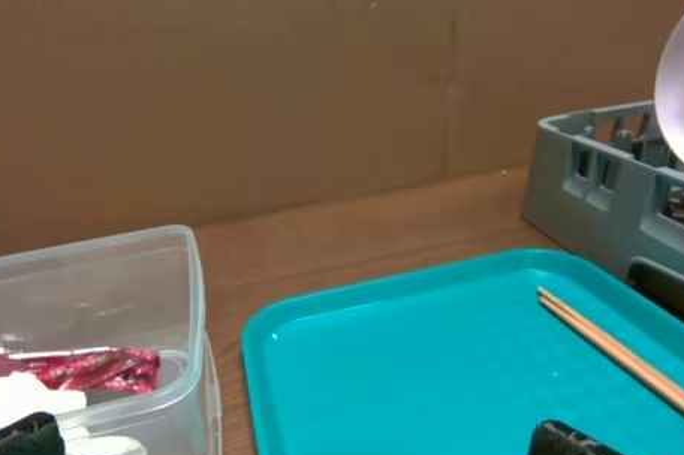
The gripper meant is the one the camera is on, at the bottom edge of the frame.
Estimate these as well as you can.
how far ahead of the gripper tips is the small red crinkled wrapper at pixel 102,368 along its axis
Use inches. About 7.6 inches.
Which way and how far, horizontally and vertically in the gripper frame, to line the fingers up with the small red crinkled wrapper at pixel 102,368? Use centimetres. Left by 13.2 centimetres and down by 13.4 centimetres.
